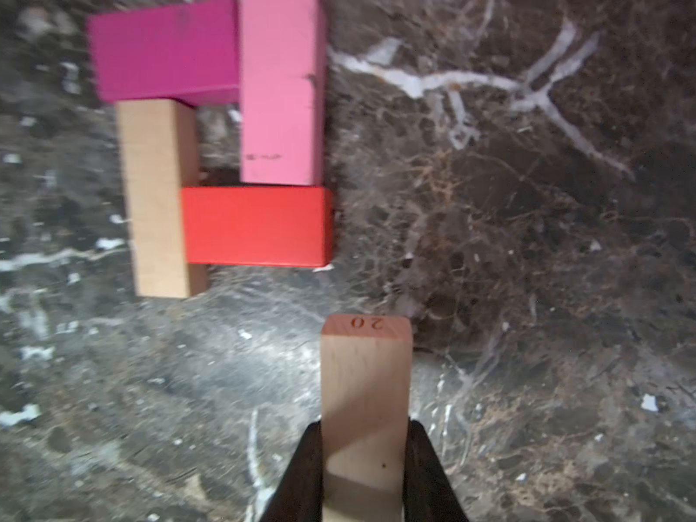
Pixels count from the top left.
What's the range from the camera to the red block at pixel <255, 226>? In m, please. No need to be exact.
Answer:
The red block at pixel <255, 226> appears at a camera distance of 0.12 metres.
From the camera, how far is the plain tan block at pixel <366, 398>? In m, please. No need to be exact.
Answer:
In this image, the depth of the plain tan block at pixel <366, 398> is roughly 0.08 metres.
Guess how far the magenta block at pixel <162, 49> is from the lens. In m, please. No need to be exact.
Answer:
The z-distance from the camera to the magenta block at pixel <162, 49> is 0.12 metres.
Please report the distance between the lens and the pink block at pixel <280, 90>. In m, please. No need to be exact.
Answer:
The pink block at pixel <280, 90> sits 0.11 metres from the camera.
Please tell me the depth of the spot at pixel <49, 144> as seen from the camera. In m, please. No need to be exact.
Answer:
Seen from the camera, the spot at pixel <49, 144> lies at a depth of 0.15 metres.
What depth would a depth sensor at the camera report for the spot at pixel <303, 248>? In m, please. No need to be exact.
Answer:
Seen from the camera, the spot at pixel <303, 248> lies at a depth of 0.12 metres.
